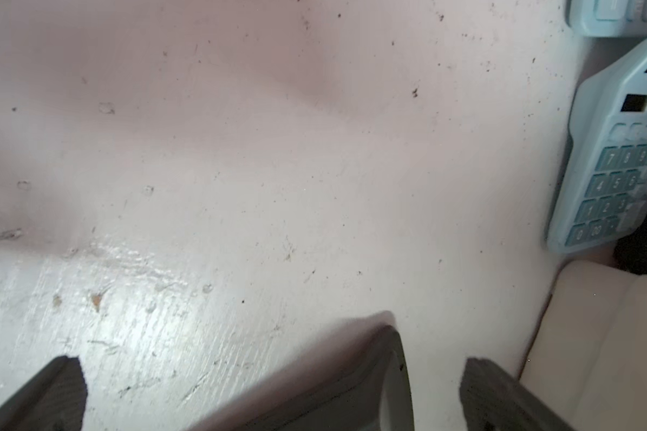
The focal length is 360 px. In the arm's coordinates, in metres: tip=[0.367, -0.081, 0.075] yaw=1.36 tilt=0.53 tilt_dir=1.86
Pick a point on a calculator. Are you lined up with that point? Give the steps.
Calculator: at (633, 109)
Going straight down, the gripper lands at: (221, 273)
Offset right in the picture ≈ 0.255 m
Offset up in the picture ≈ 0.058 m
Picture right, in the arm's axes = (cos(yaw), sin(yaw)) = (cos(1.36), sin(1.36)) = (0.209, 0.978)
Picture up, in the arm's axes = (-sin(yaw), cos(yaw)) = (-0.978, 0.209)
Move = offset right · picture right + offset up · picture up = 0.255 · (0.209, 0.978) + 0.058 · (-0.978, 0.209) = (-0.003, 0.262) m
New position = tip + move = (0.367, -0.081) + (-0.003, 0.262) = (0.364, 0.181) m
Distance to move = √((-0.003)² + 0.262²) = 0.262 m
Lined up (within 0.02 m)? 0.262 ≥ 0.02, so no
